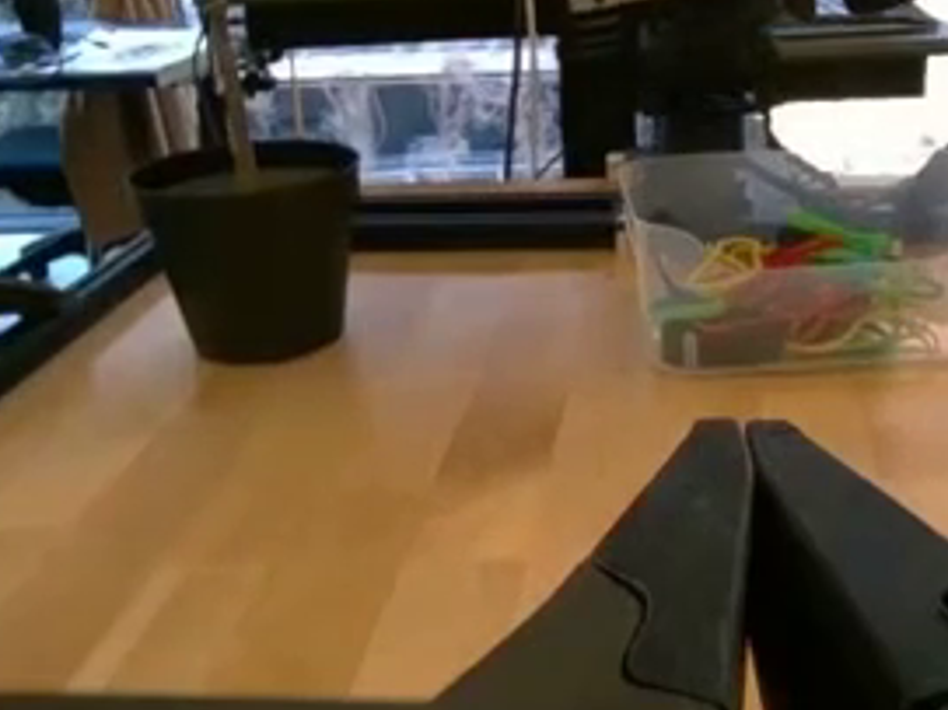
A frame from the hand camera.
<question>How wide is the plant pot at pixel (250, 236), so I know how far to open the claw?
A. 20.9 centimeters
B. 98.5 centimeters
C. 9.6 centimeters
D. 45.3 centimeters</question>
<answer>C</answer>
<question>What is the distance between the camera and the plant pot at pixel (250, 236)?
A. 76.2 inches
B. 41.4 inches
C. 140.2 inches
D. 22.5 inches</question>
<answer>D</answer>
